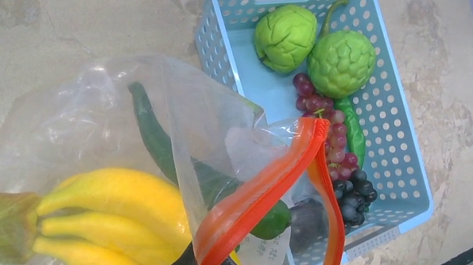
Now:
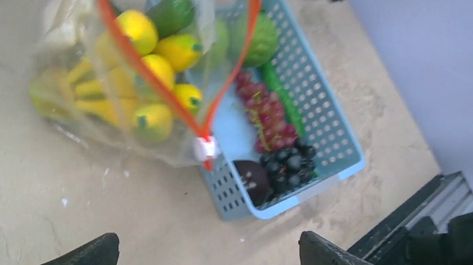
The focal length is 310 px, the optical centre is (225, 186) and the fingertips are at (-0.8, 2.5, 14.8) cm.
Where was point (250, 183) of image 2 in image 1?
[294, 229]
